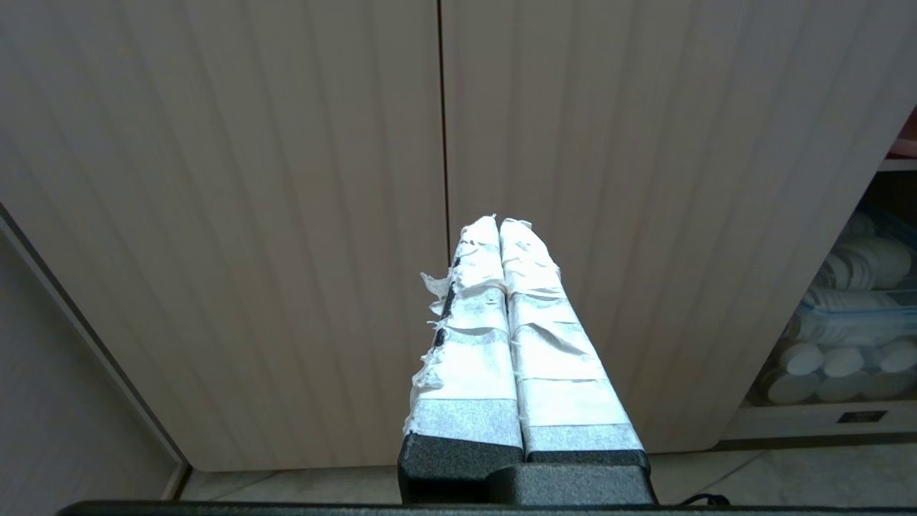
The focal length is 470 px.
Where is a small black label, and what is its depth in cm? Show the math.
Location: (867, 416)
Endpoints: (840, 417), (882, 416)
Apparent size = sqrt((882 - 840)^2 + (417 - 416)^2) = 42 px
True size: about 6.4 cm
Depth = focal length * true size / apparent size = 470 * 6.4 / 42 = 71.6 cm
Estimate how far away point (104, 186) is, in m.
0.412
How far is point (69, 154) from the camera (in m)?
0.393
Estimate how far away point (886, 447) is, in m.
0.807
